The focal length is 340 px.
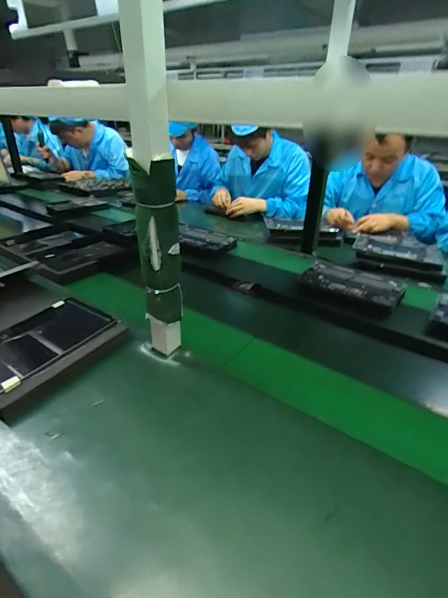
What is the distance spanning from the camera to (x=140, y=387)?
23.36 inches

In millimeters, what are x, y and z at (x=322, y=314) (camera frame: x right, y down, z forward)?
(251, 39, 868)

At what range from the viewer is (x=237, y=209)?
1534mm

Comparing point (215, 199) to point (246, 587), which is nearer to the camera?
point (246, 587)

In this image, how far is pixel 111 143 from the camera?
2.148 m

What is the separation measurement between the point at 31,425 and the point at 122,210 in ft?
4.112

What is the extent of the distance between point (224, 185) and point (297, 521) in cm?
165.9

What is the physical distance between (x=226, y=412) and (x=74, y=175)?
1.993 m

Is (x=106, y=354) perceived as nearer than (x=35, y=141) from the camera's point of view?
Yes

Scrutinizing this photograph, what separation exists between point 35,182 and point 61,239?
1.014m

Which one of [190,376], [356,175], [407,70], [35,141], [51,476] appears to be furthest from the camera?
[35,141]

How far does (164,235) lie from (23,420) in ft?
1.219

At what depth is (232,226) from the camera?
5.055 ft

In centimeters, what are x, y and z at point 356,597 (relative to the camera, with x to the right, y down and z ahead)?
(13.8, 31.0, 35.5)

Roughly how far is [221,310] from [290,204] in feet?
2.703

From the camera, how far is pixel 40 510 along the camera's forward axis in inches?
16.98

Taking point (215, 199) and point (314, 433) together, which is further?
point (215, 199)

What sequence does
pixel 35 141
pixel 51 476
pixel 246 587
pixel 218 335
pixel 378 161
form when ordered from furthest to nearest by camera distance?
pixel 35 141
pixel 378 161
pixel 218 335
pixel 51 476
pixel 246 587

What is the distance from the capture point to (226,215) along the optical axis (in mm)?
1546

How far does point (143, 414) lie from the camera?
53.8 centimetres

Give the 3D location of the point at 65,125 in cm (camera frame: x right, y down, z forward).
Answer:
(-94.2, -102.9, 202.6)

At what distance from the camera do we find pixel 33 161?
2.333 metres

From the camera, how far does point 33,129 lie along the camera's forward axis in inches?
88.48
